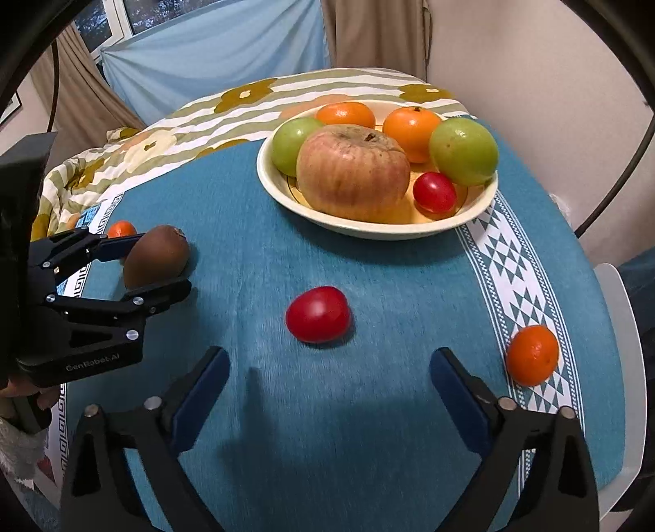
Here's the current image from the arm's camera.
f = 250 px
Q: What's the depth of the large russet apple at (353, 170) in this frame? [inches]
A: ~4.7 in
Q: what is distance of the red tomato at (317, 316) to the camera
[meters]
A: ~0.127 m
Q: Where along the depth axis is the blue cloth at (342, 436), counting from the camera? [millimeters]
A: ~116 mm
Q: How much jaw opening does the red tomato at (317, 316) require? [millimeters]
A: ~35 mm
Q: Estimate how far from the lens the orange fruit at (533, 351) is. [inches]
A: ~3.9 in
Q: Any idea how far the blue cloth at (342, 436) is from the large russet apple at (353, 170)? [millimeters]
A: ~140 mm
